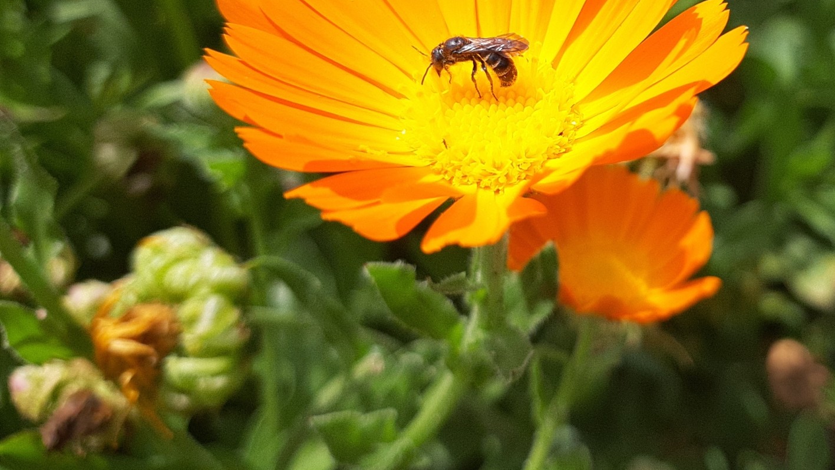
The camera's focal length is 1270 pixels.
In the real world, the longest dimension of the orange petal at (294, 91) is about 0.6 inches.
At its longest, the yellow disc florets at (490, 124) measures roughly 0.6 inches.
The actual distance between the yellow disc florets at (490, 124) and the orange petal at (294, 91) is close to 0.8 inches.
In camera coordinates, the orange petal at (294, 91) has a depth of 4.1 inches.
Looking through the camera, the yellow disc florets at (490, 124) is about 4.5 inches away.
